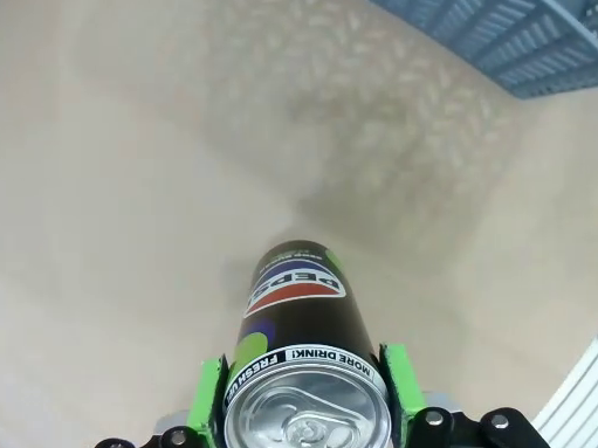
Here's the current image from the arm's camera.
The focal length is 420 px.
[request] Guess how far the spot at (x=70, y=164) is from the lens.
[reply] Approximately 285 mm.
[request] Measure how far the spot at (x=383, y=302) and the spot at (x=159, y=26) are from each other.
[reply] I'd say 252 mm.
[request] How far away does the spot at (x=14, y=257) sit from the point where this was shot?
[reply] Depth: 294 mm.
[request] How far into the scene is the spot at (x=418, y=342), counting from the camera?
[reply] Looks like 282 mm.
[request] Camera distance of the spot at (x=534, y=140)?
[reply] Looks like 265 mm.
